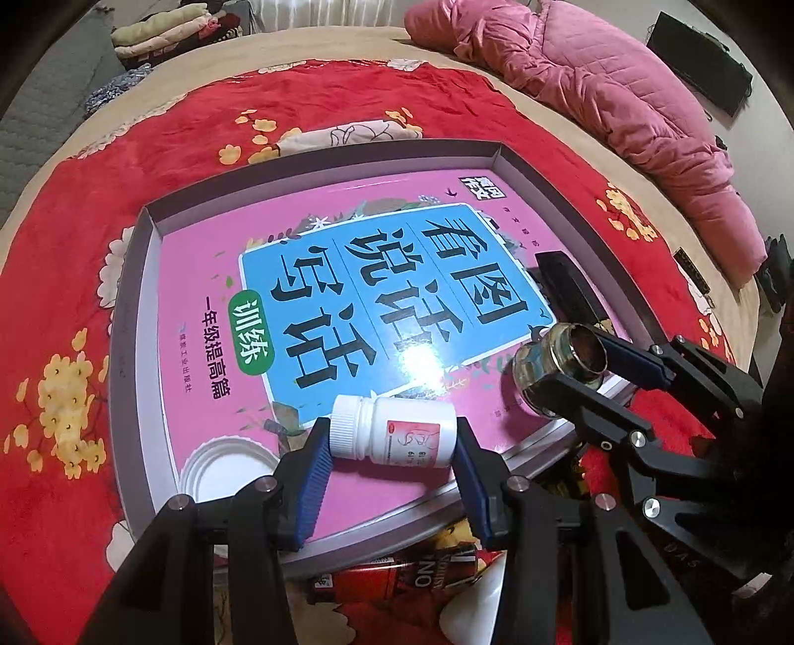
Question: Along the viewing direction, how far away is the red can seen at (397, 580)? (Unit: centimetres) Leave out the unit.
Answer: 10.5

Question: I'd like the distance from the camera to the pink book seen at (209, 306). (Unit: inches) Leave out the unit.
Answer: 5.8

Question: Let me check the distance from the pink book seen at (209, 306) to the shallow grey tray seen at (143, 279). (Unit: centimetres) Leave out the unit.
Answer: 5.5

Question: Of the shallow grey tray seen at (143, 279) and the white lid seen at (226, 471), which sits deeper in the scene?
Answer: shallow grey tray

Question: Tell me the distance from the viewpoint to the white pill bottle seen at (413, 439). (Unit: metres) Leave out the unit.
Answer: 0.104

